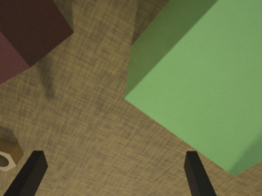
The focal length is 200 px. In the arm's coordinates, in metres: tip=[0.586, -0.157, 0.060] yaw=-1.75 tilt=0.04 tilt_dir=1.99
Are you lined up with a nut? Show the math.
Nut: pixel (10, 153)
Going straight down, the gripper lands at: (119, 131)
Error right in the picture ≈ -0.070 m
Error up in the picture ≈ -0.012 m
Picture right, in the arm's axes = (cos(yaw), sin(yaw)) = (cos(-1.75), sin(-1.75)) = (-0.178, -0.984)
Picture up, in the arm's axes = (-sin(yaw), cos(yaw)) = (0.984, -0.178)
Move = error right × picture right + error up × picture up = -0.070 × (-0.178, -0.984) + (-0.012) × (0.984, -0.178) = (0.001, 0.071) m
Goal = tip + move = (0.586, -0.157) + (0.001, 0.071) = (0.587, -0.086) m
Length of the move = √(0.001² + 0.071²) = 0.071 m
Lined up (within 0.02 m)? 0.071 ≥ 0.02, so no
